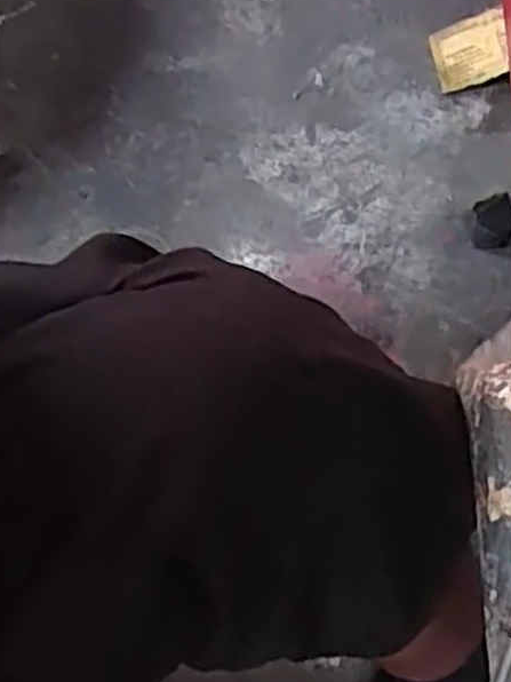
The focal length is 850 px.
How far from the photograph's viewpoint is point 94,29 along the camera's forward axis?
0.925m

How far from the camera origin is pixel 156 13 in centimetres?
92.2

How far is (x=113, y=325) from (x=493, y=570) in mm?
160

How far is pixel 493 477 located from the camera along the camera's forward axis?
1.022 ft

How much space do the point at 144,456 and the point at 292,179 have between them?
57.3 cm

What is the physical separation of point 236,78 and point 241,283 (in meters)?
0.615

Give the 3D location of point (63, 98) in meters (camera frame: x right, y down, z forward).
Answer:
(-0.202, -0.257, 0.899)

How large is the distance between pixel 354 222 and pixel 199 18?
306 mm

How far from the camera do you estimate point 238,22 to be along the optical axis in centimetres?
88.4

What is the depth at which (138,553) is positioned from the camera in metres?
0.290

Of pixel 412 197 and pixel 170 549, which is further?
pixel 412 197

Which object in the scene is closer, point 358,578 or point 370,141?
point 358,578

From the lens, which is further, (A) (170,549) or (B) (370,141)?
(B) (370,141)

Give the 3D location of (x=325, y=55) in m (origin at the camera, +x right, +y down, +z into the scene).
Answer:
(0.071, -0.294, 0.841)

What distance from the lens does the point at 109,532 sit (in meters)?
0.290

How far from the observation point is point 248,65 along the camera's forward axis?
0.866m

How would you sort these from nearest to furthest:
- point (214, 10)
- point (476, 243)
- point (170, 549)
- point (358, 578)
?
point (170, 549) < point (358, 578) < point (476, 243) < point (214, 10)

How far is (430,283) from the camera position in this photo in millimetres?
765

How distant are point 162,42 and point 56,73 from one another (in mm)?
119

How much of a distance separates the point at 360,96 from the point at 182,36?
0.701 ft

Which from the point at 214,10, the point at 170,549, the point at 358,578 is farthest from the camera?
the point at 214,10

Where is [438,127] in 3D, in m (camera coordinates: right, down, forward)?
(0.181, -0.211, 0.808)

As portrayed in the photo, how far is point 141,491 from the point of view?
0.945ft
